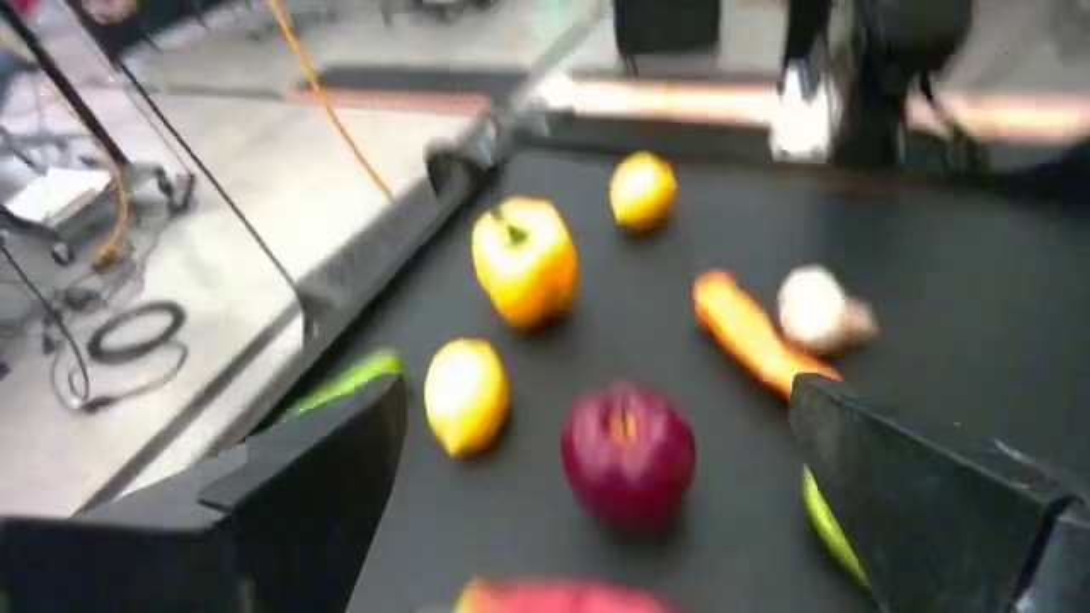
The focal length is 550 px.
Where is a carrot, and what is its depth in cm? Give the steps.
Pixel: (750, 332)
Edge pixels: (737, 362), (772, 323)
Size in pixels = sqrt((772 - 737)^2 + (362 - 323)^2) = 52 px
Physical size ≈ 3.5 cm
Distance from the camera = focal length * physical size / size in pixels = 550 * 3.5 / 52 = 37.0 cm
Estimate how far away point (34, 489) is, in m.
1.457
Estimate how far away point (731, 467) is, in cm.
33.0
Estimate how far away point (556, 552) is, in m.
0.308
